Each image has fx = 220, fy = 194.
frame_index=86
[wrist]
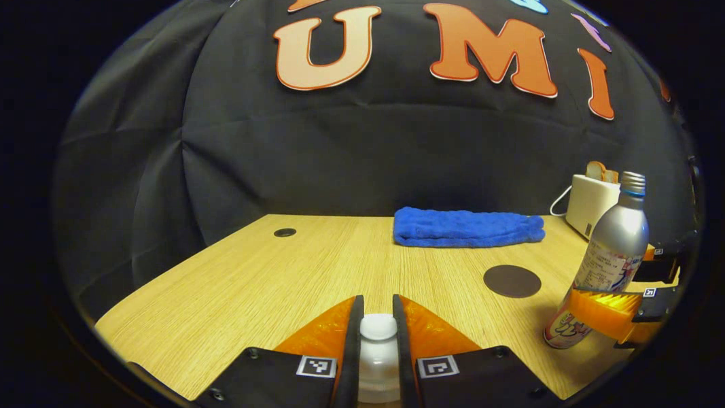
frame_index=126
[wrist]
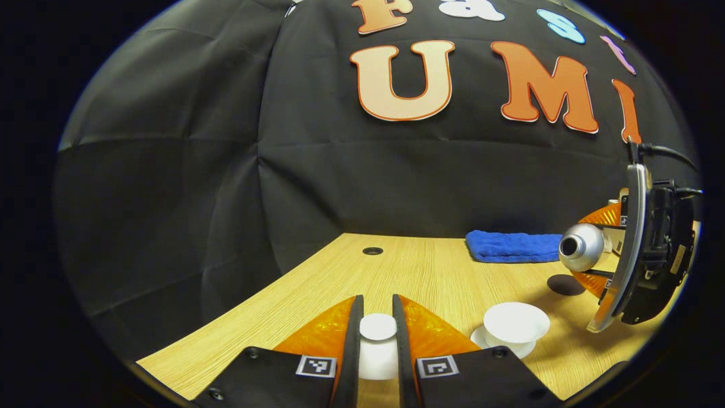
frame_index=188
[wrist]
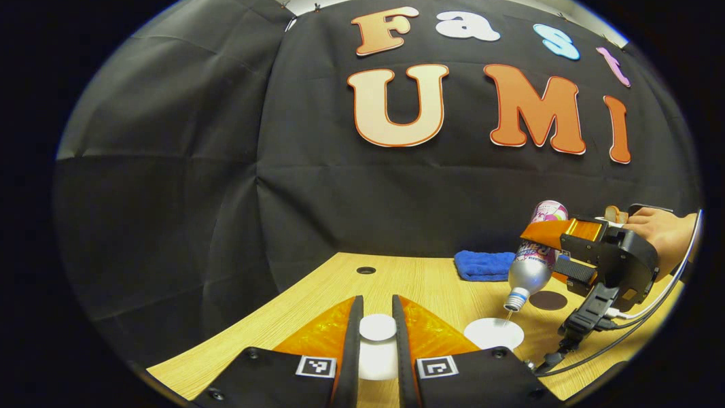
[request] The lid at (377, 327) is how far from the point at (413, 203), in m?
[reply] 0.588 metres
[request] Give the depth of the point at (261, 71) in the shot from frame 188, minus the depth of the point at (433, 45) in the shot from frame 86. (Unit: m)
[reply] 0.224 metres
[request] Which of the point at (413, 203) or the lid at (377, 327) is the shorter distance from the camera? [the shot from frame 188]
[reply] the lid at (377, 327)
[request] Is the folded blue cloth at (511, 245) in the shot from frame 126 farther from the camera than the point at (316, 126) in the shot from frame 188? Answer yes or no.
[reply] no
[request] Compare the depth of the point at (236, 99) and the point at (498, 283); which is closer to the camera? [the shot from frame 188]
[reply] the point at (498, 283)
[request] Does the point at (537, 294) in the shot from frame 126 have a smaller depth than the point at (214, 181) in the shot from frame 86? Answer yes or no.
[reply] yes
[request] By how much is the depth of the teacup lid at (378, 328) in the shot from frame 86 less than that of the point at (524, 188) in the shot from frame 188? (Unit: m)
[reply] 0.430 metres
